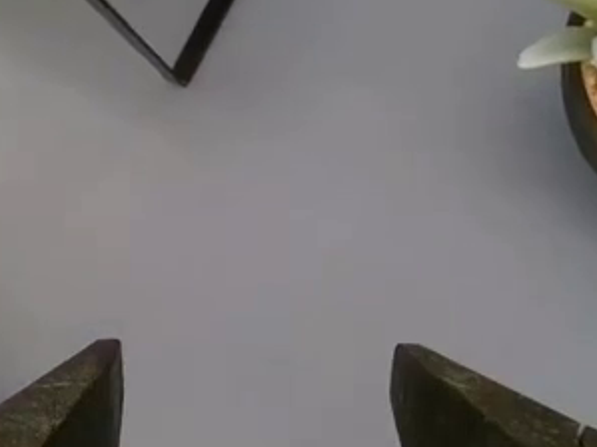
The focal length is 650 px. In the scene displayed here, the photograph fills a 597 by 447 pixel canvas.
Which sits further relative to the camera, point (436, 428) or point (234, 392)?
point (234, 392)

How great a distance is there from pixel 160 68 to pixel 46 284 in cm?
11.6

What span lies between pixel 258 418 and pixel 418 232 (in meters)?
0.102

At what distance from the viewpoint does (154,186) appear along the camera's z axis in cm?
29.9

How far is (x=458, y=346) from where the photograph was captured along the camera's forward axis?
26.5 cm

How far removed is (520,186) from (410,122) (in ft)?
0.166

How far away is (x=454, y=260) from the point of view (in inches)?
10.68

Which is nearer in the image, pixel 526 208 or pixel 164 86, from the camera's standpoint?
pixel 526 208

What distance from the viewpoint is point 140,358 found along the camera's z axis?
0.285 metres

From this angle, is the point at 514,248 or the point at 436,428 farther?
the point at 514,248

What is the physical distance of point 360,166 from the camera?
284 mm

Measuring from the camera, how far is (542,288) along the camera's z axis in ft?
0.867

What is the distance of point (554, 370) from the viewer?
25.8 cm

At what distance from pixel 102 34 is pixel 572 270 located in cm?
23.6

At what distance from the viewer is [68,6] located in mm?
324

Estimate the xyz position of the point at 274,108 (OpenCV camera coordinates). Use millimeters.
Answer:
(-12, -51, 295)

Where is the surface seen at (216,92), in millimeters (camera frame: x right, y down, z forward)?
(-39, -60, 301)

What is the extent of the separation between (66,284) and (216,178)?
0.290 feet

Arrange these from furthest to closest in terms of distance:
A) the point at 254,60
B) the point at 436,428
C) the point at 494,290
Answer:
the point at 254,60 > the point at 494,290 > the point at 436,428

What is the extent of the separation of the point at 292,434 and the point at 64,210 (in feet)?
0.493

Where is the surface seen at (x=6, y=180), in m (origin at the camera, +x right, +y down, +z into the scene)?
(-0.148, -0.022, 0.314)

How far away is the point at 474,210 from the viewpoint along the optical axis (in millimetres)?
273

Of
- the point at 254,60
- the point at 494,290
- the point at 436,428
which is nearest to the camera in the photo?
the point at 436,428
